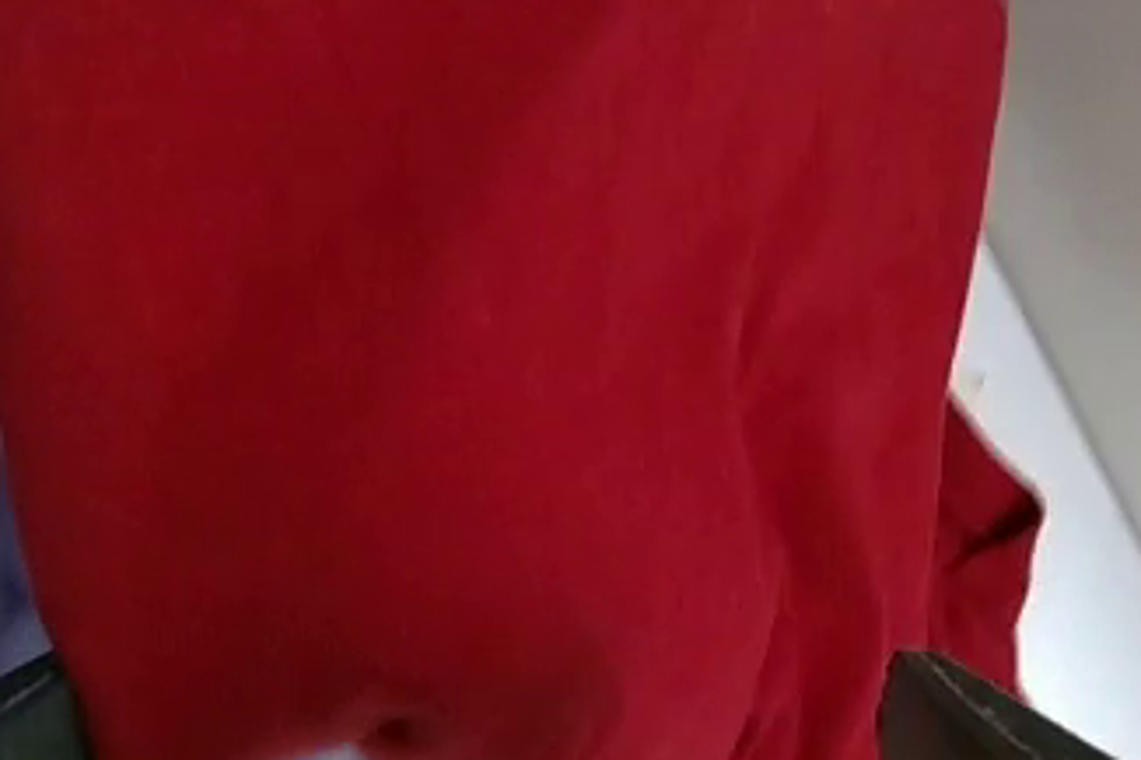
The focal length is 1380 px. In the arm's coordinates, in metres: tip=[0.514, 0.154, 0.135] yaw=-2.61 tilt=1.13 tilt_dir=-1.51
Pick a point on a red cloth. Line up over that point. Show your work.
Red cloth: at (453, 169)
Where the gripper would land: (383, 672)
Error right in the picture ≈ 0.007 m
Error up in the picture ≈ 0.061 m
Picture right, in the arm's axes = (cos(yaw), sin(yaw)) = (cos(-2.61), sin(-2.61)) = (-0.862, -0.507)
Picture up, in the arm's axes = (-sin(yaw), cos(yaw)) = (0.507, -0.862)
Move = error right × picture right + error up × picture up = 0.007 × (-0.862, -0.507) + 0.061 × (0.507, -0.862) = (0.025, -0.056) m
New position = tip + move = (0.514, 0.154) + (0.025, -0.056) = (0.539, 0.098) m
Distance to move = √(0.025² + (-0.056)²) = 0.061 m
Lined up before moving (within 0.02 m)? 0.061 ≥ 0.02, so no
